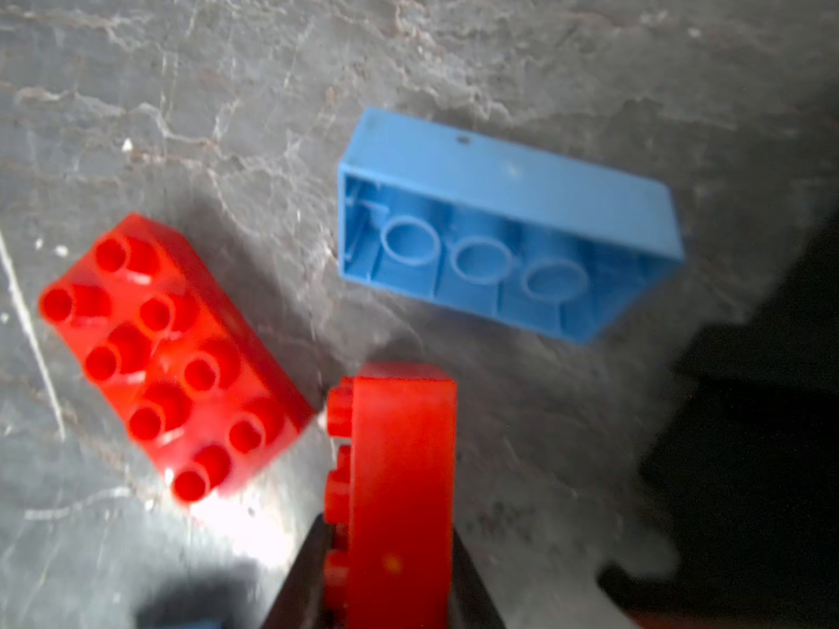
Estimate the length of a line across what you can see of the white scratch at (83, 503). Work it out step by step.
Physical span ≈ 3.3 cm
Endpoints: (25, 518), (131, 491)
Span in the image = √((131 - 25)² + (518 - 491)²) = 109 px
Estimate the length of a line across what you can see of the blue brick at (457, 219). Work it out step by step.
Physical span ≈ 6.4 cm
Endpoints: (338, 188), (665, 275)
Span in the image = √((665 - 338)² + (275 - 188)²) = 338 px
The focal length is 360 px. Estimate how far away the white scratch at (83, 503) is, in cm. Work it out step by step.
Depth = focal length × physical span / span in the image = 360 × 3.3 / 109 = 10.9 cm
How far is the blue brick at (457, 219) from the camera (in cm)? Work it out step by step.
Depth = focal length × physical span / span in the image = 360 × 6.4 / 338 = 6.8 cm
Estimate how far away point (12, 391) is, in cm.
10.6
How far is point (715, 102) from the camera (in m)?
0.10
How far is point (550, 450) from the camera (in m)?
0.10
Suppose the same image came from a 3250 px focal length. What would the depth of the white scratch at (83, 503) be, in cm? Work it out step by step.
Depth = focal length × physical span / span in the image = 3250 × 3.3 / 109 = 98.4 cm
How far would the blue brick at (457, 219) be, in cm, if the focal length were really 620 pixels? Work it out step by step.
Depth = focal length × physical span / span in the image = 620 × 6.4 / 338 = 11.7 cm
